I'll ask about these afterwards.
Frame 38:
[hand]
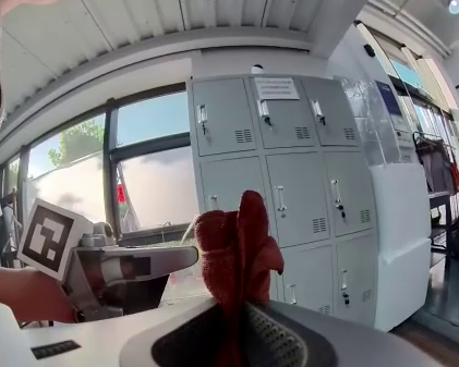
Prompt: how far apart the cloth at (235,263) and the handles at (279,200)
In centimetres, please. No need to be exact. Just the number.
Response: 64

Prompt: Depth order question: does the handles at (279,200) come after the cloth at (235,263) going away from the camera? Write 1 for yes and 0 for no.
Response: 1

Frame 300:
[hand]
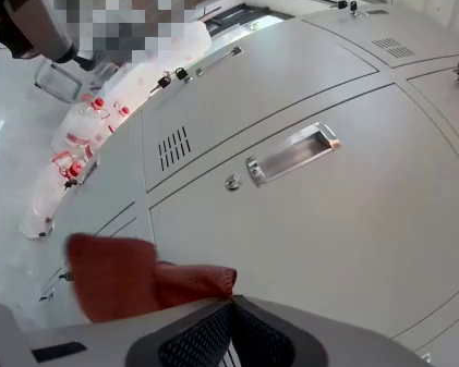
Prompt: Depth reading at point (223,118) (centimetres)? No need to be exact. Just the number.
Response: 25

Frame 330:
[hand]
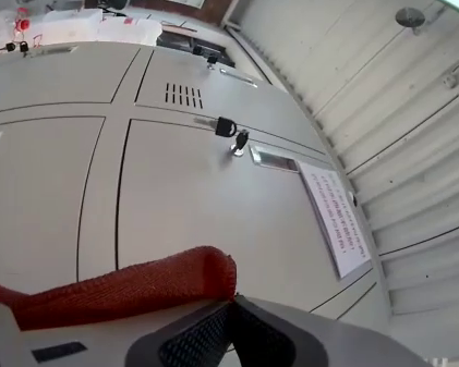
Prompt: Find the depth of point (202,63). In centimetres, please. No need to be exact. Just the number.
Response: 38

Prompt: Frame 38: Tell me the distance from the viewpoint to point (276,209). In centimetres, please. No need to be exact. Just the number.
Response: 69

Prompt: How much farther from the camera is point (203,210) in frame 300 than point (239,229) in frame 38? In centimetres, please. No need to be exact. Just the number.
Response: 10

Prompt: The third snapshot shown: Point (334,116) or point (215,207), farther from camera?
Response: point (334,116)

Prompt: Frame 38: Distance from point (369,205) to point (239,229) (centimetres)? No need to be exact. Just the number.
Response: 95

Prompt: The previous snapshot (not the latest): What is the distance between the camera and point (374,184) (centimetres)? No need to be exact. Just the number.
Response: 14

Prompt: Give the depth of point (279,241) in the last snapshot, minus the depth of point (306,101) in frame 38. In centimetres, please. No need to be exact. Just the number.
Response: -63

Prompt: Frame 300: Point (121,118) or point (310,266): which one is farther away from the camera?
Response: point (121,118)

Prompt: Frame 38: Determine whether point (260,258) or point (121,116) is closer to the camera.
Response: point (260,258)

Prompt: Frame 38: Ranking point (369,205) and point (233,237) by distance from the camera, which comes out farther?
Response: point (369,205)

